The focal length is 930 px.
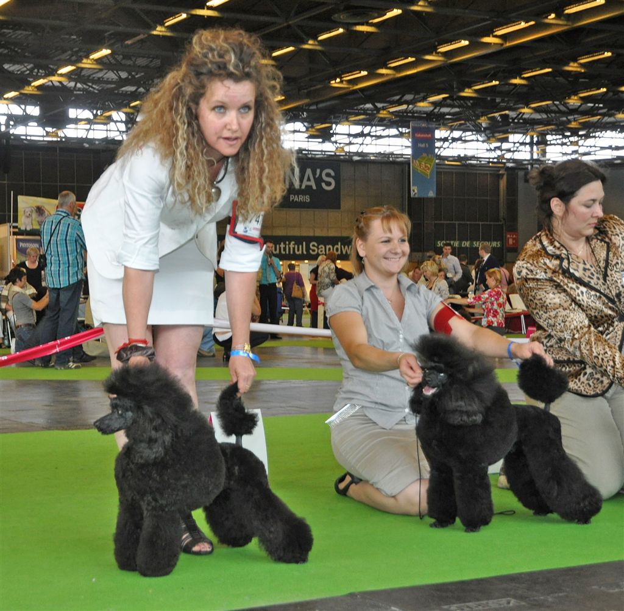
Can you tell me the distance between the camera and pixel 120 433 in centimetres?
263

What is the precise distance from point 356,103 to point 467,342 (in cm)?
2442

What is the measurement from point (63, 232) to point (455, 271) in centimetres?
1103

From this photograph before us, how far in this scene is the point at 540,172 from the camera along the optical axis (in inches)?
144

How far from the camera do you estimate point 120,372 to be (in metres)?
2.19

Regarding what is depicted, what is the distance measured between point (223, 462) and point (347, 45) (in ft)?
62.1

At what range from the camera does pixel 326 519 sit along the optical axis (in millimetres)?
3180

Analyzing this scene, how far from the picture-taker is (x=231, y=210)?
8.61ft

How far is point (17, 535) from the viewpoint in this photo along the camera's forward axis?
2.92m

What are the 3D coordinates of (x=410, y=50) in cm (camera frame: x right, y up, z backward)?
(206, 536, -1942)

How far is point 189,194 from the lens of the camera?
2.41m

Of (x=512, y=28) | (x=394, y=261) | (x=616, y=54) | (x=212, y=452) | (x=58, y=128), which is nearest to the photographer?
(x=212, y=452)

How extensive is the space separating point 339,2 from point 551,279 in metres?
14.0

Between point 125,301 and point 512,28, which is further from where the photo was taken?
point 512,28

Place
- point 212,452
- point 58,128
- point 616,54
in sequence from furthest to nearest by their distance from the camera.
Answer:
point 58,128 → point 616,54 → point 212,452

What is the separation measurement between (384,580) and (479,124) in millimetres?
28495

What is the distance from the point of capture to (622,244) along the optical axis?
12.1 ft

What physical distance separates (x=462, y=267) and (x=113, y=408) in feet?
57.6

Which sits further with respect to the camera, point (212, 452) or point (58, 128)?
point (58, 128)

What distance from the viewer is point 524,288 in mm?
3602

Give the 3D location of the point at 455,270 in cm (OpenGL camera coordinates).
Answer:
(290, 70, -1872)

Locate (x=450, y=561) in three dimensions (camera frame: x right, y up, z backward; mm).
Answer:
(388, -717, -2594)

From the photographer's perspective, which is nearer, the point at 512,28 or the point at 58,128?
the point at 512,28
